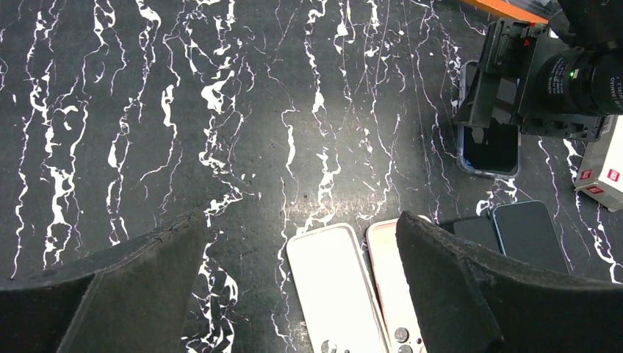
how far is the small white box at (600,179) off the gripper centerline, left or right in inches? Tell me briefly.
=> About 13.3 inches right.
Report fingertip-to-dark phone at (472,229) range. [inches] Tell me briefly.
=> Distance is 11.4 inches.
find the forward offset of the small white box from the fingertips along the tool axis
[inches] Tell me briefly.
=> About 5.7 inches along the axis.
